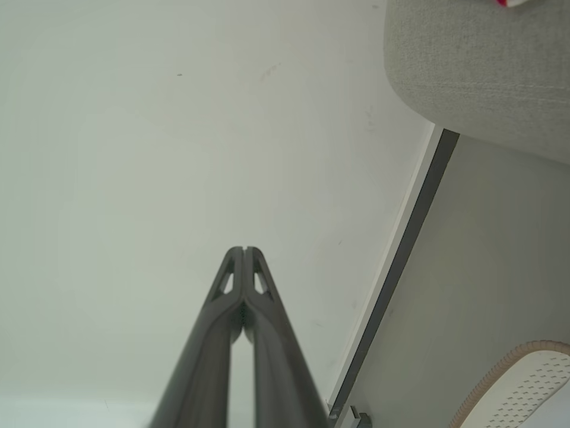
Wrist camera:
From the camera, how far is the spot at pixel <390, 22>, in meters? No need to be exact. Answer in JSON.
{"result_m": 0.34}
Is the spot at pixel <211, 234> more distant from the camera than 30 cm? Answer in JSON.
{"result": true}
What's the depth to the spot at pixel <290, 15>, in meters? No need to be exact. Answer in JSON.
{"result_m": 0.53}
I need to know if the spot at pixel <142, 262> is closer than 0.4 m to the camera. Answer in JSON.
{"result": false}
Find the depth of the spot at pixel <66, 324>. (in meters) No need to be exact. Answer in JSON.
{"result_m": 0.71}
